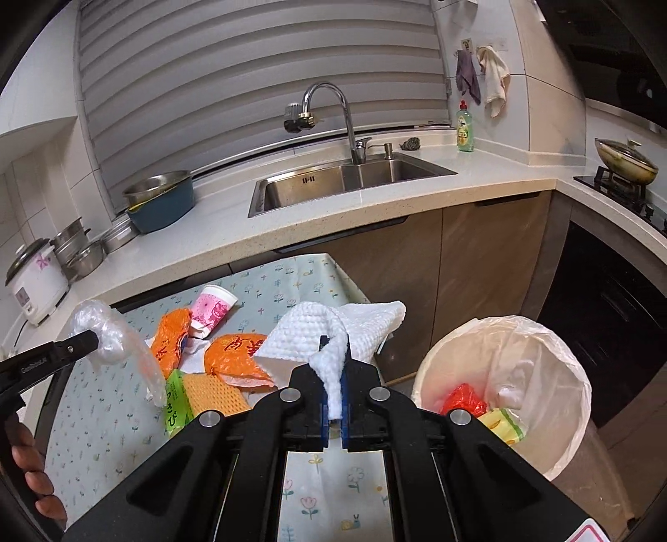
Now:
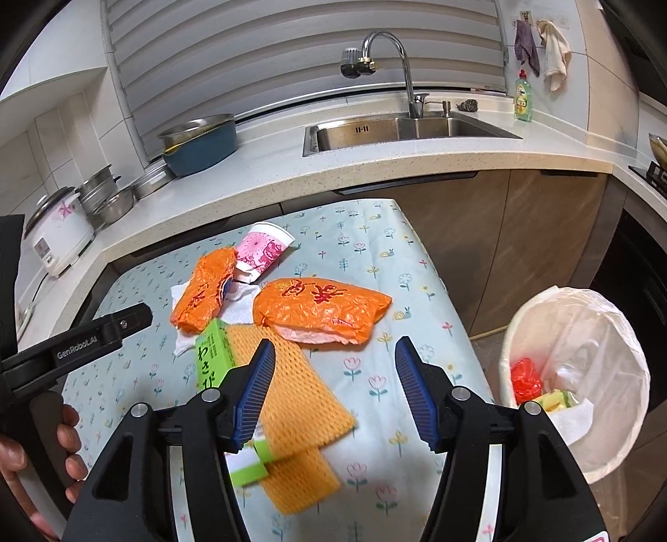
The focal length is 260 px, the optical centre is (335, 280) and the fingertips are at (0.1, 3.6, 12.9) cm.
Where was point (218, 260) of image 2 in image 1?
[176, 320]
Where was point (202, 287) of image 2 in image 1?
[165, 343]
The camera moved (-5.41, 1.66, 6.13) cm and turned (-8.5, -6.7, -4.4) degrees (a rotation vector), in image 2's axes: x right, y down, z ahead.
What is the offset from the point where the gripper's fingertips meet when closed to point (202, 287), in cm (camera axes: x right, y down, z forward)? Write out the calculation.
Same point in image 1: (165, 343)
Lens distortion: too large to triangulate
Depth ≈ 29.8 cm
Right of the camera ≈ -16.8 cm
Down from the camera ≈ 0.9 cm
Offset = (right, down, depth) - fingertips = (-16.8, 0.9, 29.8) - (0.1, 3.6, 12.9) = (-16.9, -2.7, 16.9) cm
Between the fingers? no
